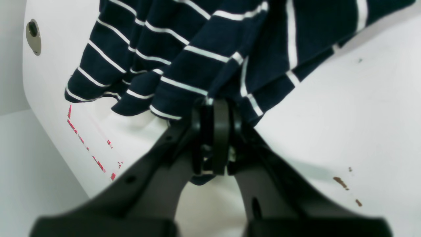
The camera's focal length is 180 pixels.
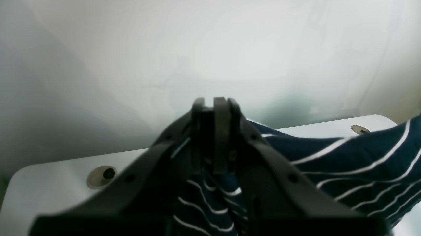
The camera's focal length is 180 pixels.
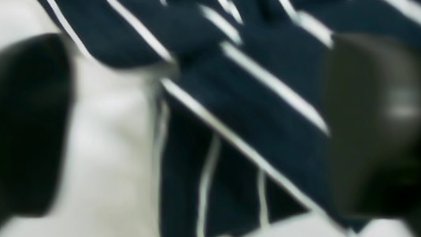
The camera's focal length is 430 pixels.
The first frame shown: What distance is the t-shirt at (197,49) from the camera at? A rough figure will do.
It's about 12cm away.
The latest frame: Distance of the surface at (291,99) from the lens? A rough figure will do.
19cm from the camera.
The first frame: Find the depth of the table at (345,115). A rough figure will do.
The table at (345,115) sits about 11cm away.
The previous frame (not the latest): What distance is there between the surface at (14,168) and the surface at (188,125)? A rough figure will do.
Around 74cm.
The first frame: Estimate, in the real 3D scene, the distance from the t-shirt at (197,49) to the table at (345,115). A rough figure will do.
It comes to 10cm.
